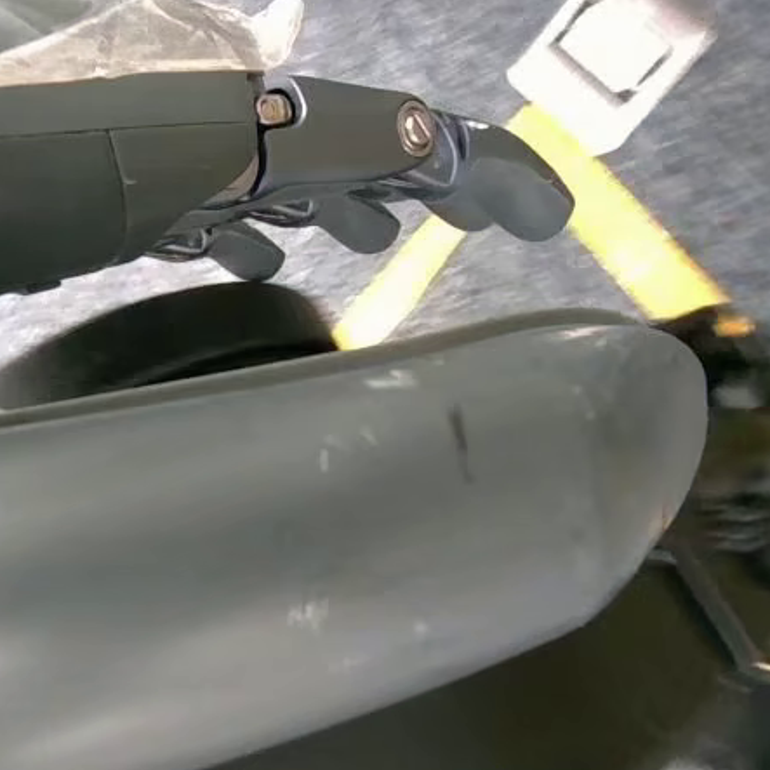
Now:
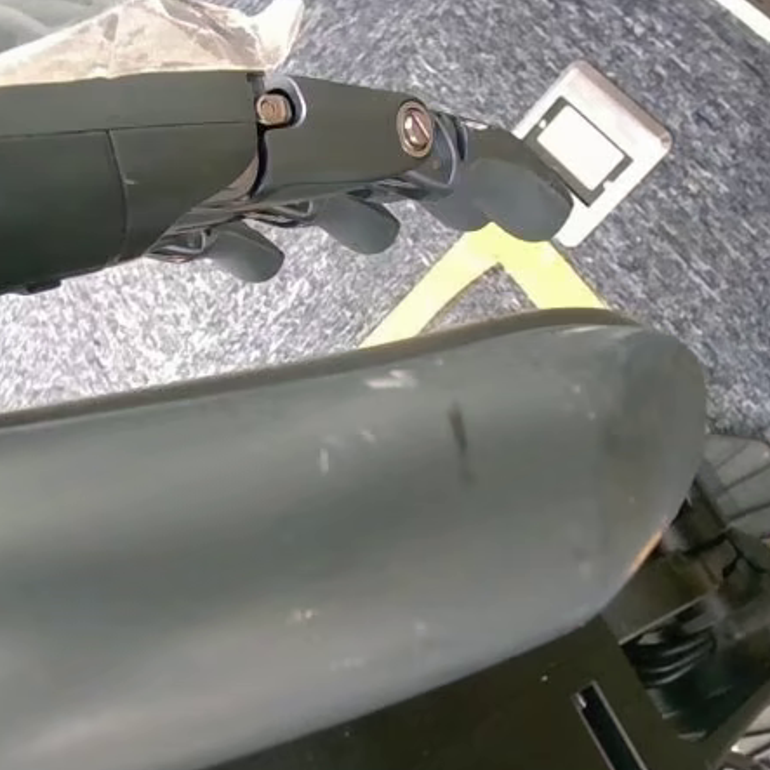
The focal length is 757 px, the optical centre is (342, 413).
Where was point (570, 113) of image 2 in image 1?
[600, 10]
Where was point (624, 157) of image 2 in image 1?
[667, 48]
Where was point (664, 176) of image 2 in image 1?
[712, 66]
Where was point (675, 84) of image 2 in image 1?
out of view
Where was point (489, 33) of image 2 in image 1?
out of view
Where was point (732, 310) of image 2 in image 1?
out of view
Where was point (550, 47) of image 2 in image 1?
out of view
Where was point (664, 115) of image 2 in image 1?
out of view
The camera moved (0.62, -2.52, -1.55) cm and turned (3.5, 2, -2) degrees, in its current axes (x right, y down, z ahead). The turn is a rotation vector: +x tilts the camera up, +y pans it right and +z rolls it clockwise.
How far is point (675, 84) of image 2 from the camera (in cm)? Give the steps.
In image 1: out of view, so can't triangulate
Depth ≈ 57.9 cm
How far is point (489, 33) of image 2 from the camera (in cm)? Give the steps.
In image 1: out of view, so can't triangulate
Depth ≈ 65.6 cm
